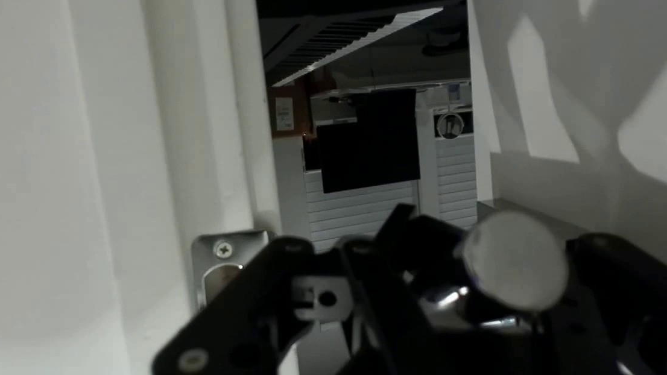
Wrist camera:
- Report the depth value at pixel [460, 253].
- approx. 121mm
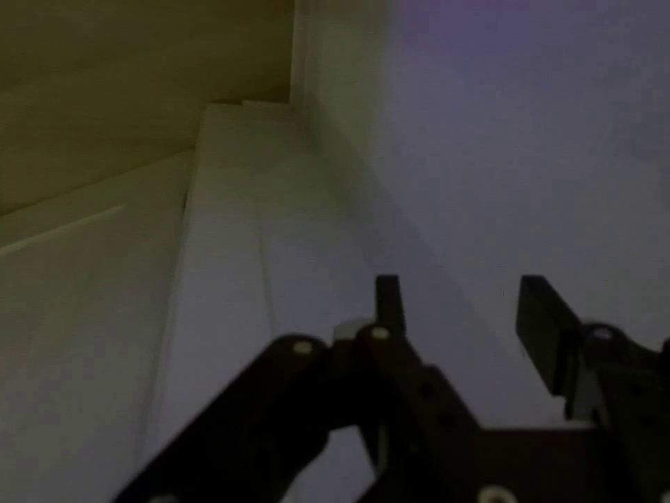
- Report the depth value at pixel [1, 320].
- approx. 774mm
